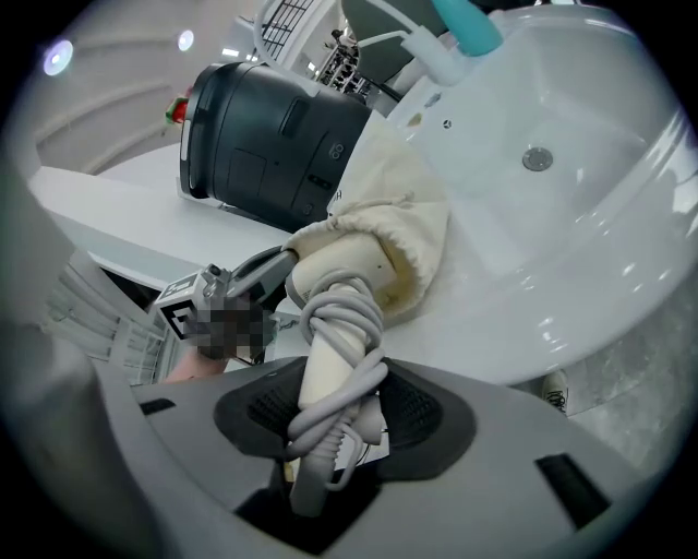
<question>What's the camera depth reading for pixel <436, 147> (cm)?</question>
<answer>22.1</answer>
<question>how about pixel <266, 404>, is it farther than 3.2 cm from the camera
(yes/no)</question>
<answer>yes</answer>
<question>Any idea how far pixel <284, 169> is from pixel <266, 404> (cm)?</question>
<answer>61.3</answer>
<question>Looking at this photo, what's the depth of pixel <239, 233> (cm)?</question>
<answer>49.8</answer>
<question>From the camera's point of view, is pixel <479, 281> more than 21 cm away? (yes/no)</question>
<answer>no</answer>
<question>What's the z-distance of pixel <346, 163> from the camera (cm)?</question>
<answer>48.1</answer>
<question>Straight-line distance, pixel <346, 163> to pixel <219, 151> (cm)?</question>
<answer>43.3</answer>
